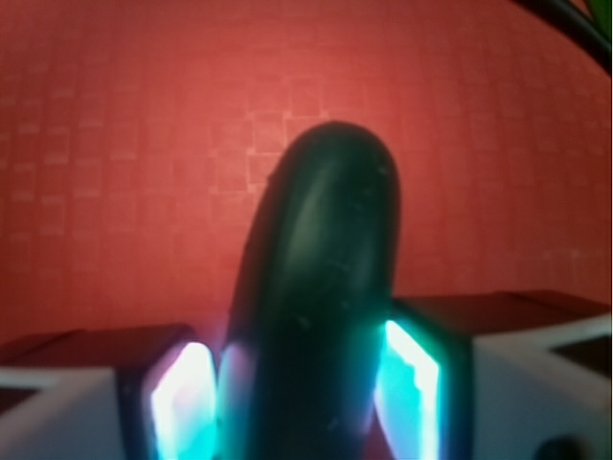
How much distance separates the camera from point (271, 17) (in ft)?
0.265

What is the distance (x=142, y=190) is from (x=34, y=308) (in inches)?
1.53

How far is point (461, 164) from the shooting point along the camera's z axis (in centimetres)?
8.0

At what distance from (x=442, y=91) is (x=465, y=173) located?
2.3 centimetres

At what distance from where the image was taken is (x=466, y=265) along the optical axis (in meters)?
0.078

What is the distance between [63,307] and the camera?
0.073 meters

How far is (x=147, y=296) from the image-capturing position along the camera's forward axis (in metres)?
0.074

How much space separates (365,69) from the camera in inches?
3.18

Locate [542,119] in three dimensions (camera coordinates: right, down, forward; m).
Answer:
(0.070, -0.032, 0.082)

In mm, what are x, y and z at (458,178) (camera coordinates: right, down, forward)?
(43, -14, 80)

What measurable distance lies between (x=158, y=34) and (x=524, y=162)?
4.05 inches

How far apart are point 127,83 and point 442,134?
8.2 cm

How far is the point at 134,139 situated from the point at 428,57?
0.080 metres

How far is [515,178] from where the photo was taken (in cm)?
8.0

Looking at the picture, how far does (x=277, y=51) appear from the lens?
8.0cm

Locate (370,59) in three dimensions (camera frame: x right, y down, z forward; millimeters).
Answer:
(21, -46, 81)

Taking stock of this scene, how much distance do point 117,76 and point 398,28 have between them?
0.076 m

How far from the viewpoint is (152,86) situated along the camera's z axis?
78 mm
